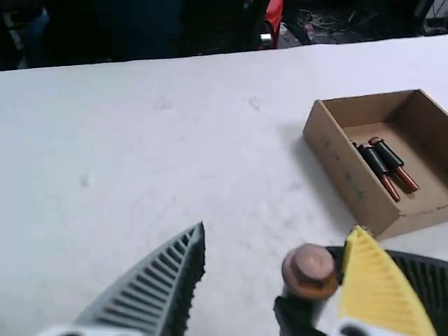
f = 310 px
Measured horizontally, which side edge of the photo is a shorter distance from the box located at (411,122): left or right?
right
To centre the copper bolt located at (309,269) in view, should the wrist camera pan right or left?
right
